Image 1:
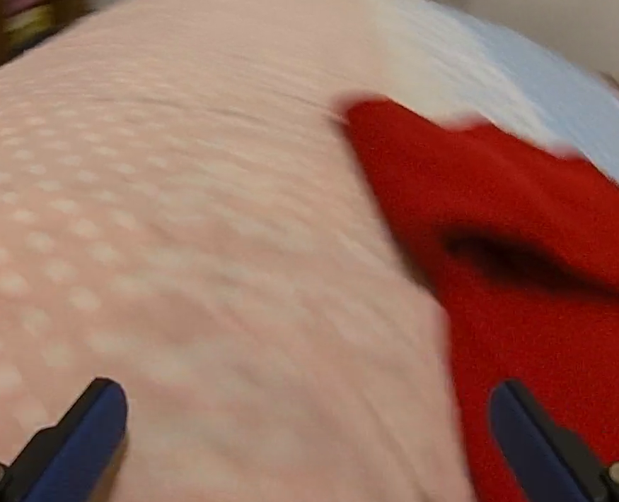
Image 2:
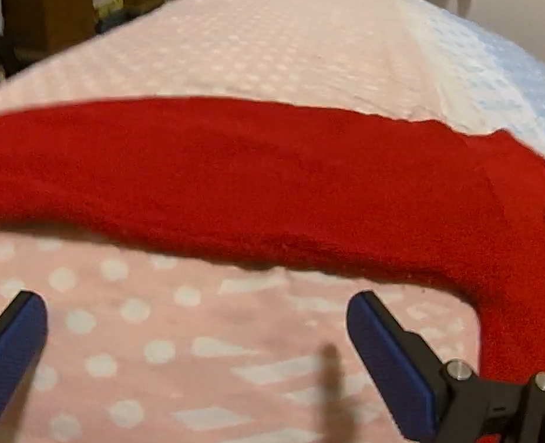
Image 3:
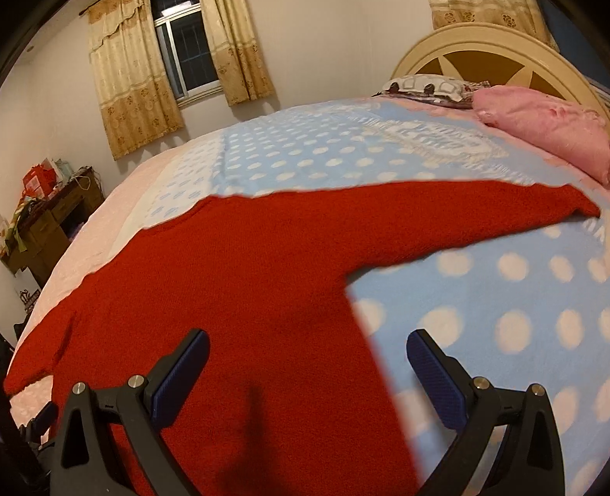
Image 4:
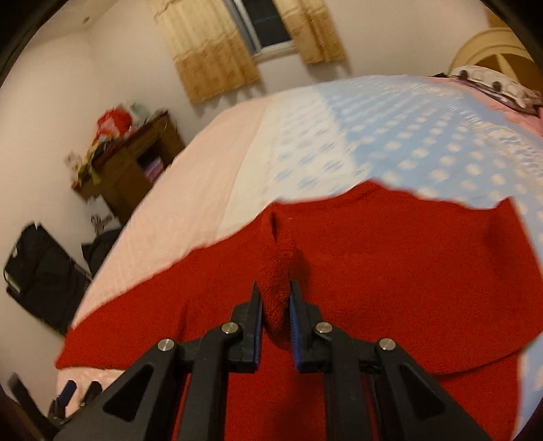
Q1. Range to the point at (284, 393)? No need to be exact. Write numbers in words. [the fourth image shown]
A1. One hundred twenty-eight millimetres.

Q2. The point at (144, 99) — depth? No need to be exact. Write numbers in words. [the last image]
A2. One thousand six hundred forty-four millimetres.

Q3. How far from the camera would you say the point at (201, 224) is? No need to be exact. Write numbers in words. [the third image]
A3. Two hundred ninety-two millimetres.

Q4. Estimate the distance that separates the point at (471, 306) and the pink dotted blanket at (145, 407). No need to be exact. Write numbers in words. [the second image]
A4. One hundred sixty millimetres.

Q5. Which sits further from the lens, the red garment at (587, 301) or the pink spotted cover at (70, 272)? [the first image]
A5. The red garment.

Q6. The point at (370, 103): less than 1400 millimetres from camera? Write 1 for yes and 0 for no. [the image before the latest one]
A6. 1

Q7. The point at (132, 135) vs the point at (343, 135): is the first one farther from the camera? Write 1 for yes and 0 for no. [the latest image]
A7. 1

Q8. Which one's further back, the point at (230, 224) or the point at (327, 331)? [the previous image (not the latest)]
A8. The point at (230, 224).

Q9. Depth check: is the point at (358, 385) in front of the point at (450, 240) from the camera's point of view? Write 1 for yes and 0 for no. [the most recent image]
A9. 1

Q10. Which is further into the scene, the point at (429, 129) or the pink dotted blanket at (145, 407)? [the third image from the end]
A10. The point at (429, 129).

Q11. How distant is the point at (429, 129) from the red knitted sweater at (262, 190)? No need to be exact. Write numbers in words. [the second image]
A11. One hundred eighty-seven millimetres.

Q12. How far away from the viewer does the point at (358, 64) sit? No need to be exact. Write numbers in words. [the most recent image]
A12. One thousand three hundred seventy-eight millimetres.

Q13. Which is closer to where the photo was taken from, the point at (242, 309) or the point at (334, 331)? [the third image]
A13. The point at (334, 331).

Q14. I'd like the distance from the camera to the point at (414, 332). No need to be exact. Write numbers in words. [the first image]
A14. One hundred seventy-nine millimetres.

